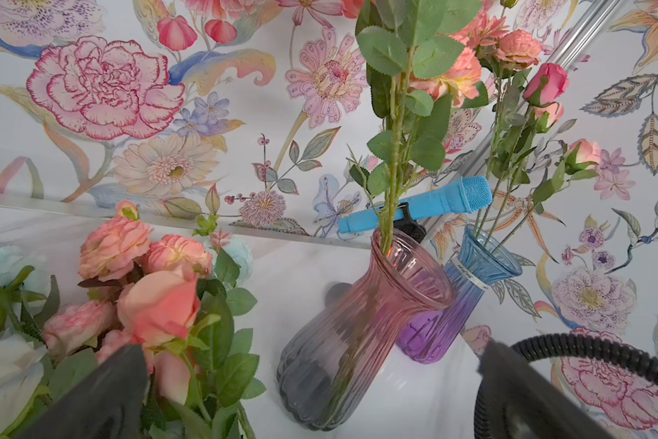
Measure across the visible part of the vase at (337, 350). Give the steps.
Actual size ≈ 22.6 cm
Endpoints: (286, 408), (427, 251)
Size in pixels = √((427 - 286)² + (408 - 251)²) = 211 px
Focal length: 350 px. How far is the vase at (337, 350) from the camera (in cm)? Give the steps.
Distance = focal length × actual size / size in pixels = 350 × 22.6 / 211 = 37.5 cm
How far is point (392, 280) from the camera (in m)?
0.32
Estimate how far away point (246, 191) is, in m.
0.60
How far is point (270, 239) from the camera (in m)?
0.63
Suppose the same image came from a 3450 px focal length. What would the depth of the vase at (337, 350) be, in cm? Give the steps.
Distance = focal length × actual size / size in pixels = 3450 × 22.6 / 211 = 369.5 cm
